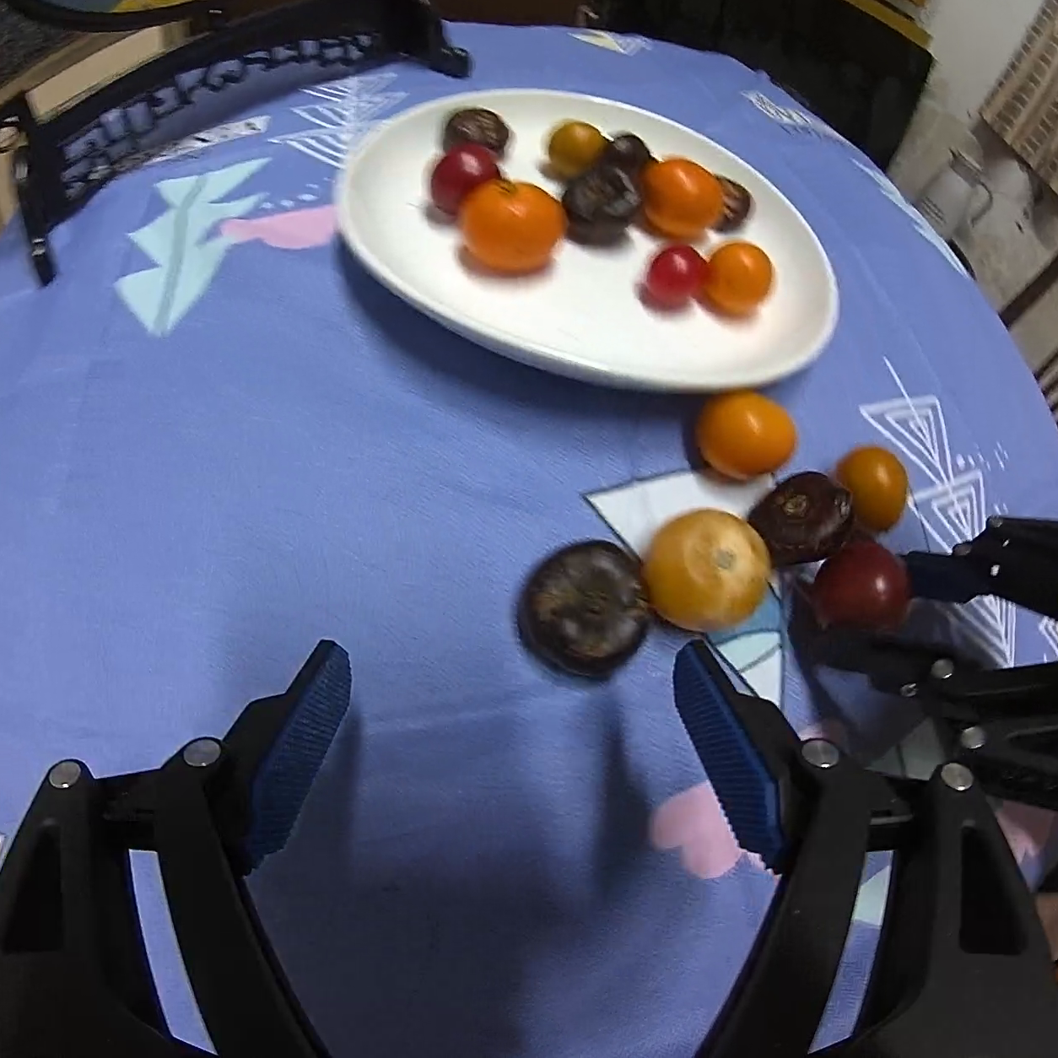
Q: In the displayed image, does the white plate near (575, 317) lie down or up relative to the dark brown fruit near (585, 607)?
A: up
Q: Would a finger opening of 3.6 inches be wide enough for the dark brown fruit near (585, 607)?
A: yes
